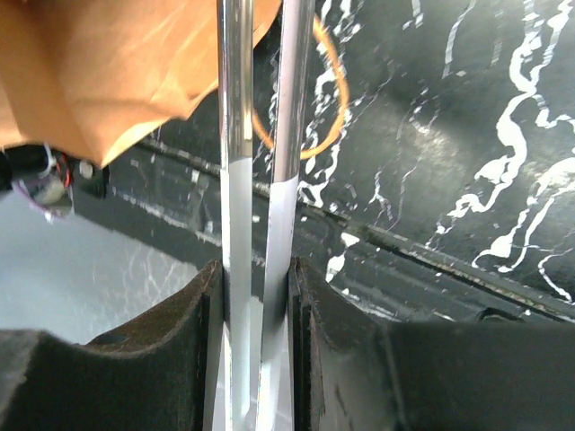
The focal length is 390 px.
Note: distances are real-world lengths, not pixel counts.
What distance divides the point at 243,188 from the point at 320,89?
0.706ft

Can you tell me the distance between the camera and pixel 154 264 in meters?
0.468

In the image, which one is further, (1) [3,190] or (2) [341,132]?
(1) [3,190]

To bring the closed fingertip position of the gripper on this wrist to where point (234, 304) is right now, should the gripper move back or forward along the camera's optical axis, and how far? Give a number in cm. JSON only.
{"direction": "back", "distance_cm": 2.1}

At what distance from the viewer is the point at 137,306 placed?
51.8 cm

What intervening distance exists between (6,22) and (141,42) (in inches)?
3.28

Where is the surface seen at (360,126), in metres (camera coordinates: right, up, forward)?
(0.057, 0.070, 0.307)

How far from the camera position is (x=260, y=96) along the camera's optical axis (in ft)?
1.078

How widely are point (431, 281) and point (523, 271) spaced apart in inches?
2.72

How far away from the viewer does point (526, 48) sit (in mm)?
247

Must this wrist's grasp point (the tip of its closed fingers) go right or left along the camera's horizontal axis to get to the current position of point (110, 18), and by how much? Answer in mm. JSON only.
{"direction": "left", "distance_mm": 120}

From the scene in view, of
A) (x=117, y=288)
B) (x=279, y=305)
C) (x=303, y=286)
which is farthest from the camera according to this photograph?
(x=117, y=288)

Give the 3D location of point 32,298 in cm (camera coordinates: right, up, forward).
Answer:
(-42.1, -13.7, 62.8)

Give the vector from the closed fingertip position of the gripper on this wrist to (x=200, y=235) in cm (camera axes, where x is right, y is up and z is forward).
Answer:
(-8.2, -0.3, 27.0)

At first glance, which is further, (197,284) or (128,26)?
(128,26)

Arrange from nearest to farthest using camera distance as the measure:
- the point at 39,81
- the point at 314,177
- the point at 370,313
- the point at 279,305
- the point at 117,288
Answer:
1. the point at 279,305
2. the point at 39,81
3. the point at 314,177
4. the point at 370,313
5. the point at 117,288

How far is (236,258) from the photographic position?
12.4 cm

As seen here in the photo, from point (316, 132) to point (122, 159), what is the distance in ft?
0.748

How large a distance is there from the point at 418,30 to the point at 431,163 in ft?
0.310

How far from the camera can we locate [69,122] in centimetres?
26.8

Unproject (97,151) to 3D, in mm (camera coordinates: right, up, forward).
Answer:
(-135, 46, 274)

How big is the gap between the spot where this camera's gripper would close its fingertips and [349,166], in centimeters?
19.5

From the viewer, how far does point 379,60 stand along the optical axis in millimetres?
283

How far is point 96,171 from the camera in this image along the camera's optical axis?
17.30 inches

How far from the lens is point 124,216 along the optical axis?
17.98 inches

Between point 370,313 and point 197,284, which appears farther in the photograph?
point 370,313

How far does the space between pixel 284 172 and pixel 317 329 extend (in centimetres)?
5.7
